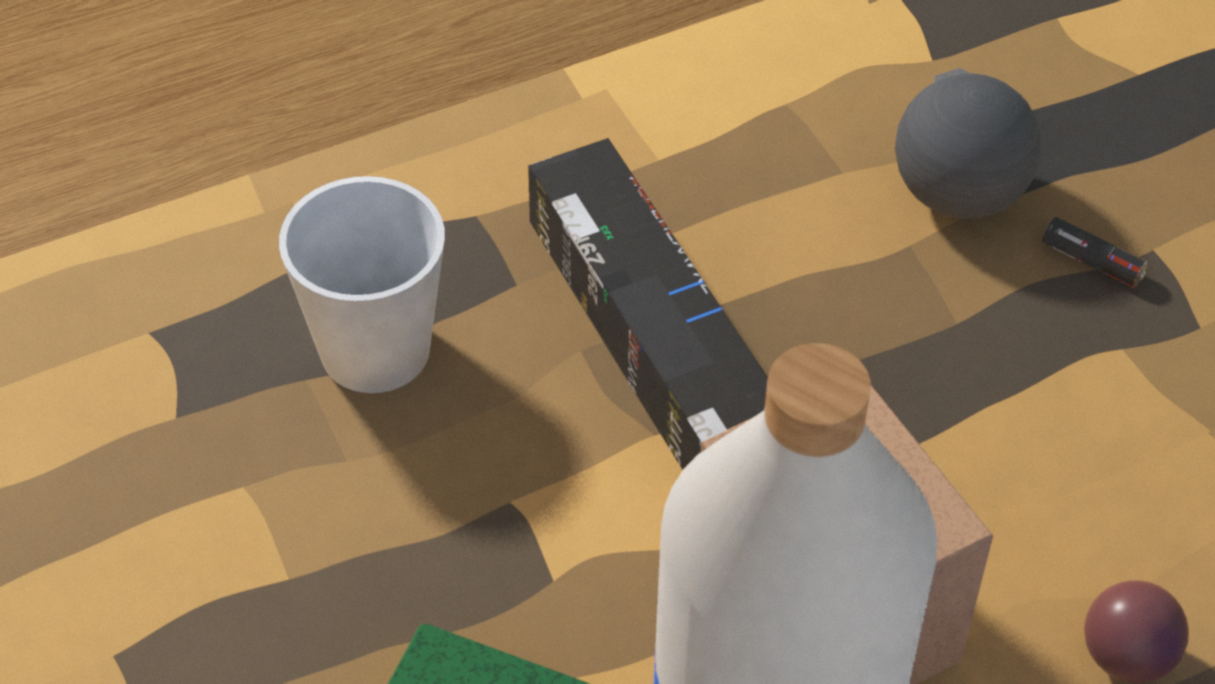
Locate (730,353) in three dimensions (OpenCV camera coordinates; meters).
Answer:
(0.055, 0.005, 0.999)

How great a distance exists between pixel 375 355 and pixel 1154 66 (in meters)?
0.45

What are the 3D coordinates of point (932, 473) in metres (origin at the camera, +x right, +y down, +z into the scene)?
(0.130, 0.053, 0.892)

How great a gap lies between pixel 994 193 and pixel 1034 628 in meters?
0.22

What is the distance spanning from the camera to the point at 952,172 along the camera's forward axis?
106.0 cm

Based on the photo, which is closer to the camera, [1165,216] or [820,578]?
[820,578]

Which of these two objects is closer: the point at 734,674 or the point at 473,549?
the point at 734,674

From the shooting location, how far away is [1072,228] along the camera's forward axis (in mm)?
1085

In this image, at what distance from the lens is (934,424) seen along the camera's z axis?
1.03 metres

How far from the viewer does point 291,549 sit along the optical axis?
0.98 metres

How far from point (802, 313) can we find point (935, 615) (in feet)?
0.70

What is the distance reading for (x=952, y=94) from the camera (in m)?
1.06

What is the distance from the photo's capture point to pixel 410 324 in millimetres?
999

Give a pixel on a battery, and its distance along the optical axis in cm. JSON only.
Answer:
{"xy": [1094, 252], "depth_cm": 107.8}

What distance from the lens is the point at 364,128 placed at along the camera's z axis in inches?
82.25

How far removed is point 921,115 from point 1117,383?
15.8 cm

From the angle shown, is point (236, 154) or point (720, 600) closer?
point (720, 600)

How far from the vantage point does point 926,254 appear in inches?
43.02
